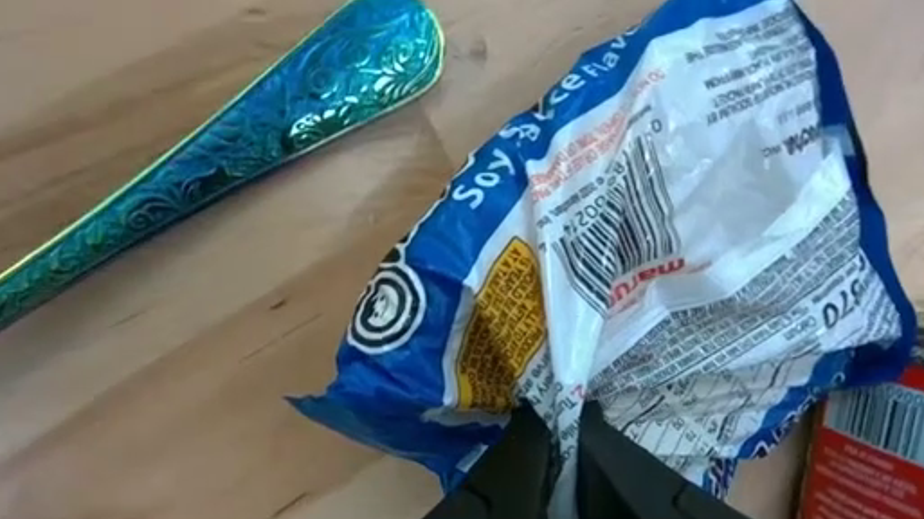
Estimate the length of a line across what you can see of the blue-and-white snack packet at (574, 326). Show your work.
Real size ≈ 10.6 cm
Edge pixels: (391, 451), (856, 136)
Apparent size = √((856 − 391)² + (451 − 136)²) = 562 px
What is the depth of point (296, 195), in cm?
11.0
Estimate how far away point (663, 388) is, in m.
0.11
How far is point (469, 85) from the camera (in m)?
0.12
